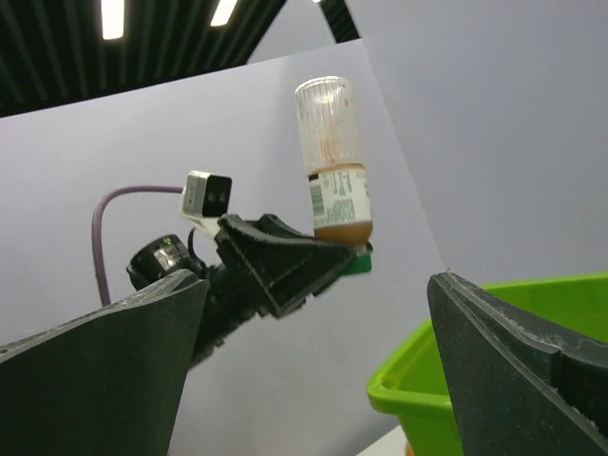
Out of the spot at pixel (228, 80) and the spot at pixel (121, 359), which one is the farther away?
the spot at pixel (228, 80)

Out of the spot at pixel (95, 359) and the spot at pixel (94, 38), which one is the farther away?
the spot at pixel (94, 38)

Out of the spot at pixel (500, 49) and the spot at pixel (404, 162), which one is the farther away?
the spot at pixel (404, 162)

From the camera, how far is the spot at pixel (520, 121)?
approx. 0.78 m

